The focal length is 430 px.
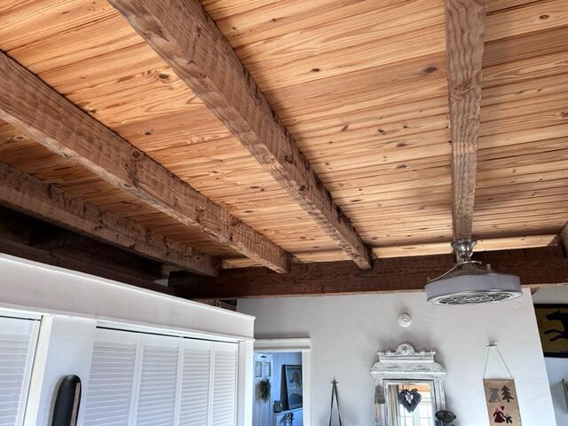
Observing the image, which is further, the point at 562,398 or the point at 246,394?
the point at 562,398

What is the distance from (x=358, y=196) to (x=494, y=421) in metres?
3.25

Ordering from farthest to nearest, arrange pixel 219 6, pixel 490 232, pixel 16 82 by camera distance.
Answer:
pixel 490 232 → pixel 16 82 → pixel 219 6

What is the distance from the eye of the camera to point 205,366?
11.5 ft

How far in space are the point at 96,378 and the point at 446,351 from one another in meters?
3.52

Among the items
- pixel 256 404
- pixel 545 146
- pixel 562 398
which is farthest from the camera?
pixel 256 404

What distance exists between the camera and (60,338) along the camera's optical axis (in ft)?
7.23

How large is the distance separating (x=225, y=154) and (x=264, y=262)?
58.0 inches

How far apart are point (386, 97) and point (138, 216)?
192cm

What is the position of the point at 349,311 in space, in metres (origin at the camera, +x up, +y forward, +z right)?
(-1.14, 5.00, 0.75)

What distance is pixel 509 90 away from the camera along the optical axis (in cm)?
149

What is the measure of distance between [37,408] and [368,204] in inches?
77.9

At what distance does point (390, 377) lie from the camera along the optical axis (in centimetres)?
461

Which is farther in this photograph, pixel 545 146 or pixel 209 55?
pixel 545 146

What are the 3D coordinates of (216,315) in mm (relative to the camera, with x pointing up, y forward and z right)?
(-876, 3693, -580)

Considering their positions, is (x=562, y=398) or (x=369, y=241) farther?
(x=562, y=398)

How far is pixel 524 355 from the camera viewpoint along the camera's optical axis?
14.2ft

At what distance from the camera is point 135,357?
2775 mm

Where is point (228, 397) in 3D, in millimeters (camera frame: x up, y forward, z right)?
(-1631, 3830, -491)

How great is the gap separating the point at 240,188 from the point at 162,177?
44 centimetres

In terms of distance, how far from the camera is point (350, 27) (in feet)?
3.90

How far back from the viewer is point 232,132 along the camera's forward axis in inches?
55.6

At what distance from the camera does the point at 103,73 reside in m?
1.37
